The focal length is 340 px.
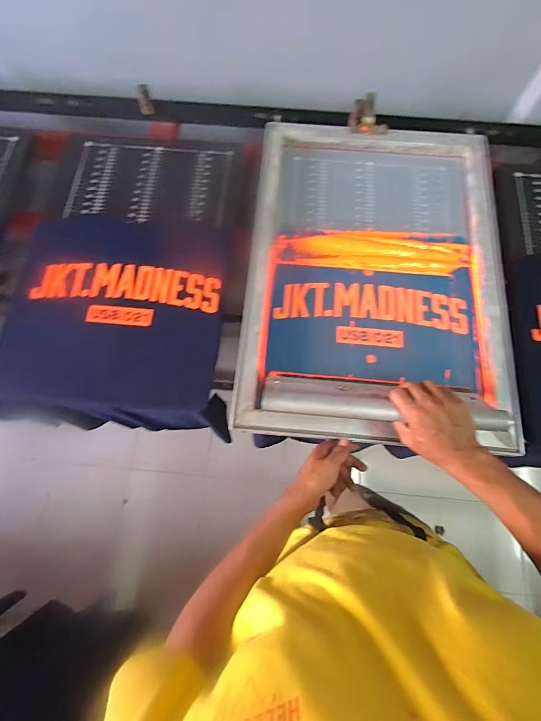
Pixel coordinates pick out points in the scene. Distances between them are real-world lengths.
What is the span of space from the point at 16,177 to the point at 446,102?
990 millimetres

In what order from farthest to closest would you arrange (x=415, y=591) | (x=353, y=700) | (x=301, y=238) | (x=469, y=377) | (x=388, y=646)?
(x=301, y=238) → (x=469, y=377) → (x=415, y=591) → (x=388, y=646) → (x=353, y=700)

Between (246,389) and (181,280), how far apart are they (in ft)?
0.843

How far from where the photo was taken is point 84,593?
115.4cm

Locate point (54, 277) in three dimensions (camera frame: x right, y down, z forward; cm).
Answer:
(-42.0, -16.1, 65.9)

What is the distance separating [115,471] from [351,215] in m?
1.226

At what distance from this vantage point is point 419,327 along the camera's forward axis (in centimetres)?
62.4

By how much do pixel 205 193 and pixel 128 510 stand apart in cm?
114.1

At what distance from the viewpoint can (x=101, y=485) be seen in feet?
4.263

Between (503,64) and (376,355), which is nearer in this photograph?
(376,355)

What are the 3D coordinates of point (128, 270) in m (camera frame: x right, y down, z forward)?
(-0.276, -0.176, 0.658)

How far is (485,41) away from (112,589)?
1.813m

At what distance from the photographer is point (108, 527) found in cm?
125.5

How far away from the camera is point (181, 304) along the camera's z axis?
641mm

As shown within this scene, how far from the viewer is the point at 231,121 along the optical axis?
785 mm

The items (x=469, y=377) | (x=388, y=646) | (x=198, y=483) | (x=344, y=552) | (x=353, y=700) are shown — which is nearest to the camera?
(x=353, y=700)

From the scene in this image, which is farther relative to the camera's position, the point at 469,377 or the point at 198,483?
the point at 198,483

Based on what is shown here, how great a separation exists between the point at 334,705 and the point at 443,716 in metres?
0.060

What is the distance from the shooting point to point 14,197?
71.8 cm

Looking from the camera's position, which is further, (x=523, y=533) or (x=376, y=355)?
(x=376, y=355)

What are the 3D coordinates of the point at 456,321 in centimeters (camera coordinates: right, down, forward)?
(34.1, -7.2, 62.3)

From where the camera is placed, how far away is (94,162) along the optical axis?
743 mm

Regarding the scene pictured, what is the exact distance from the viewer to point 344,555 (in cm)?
36.5
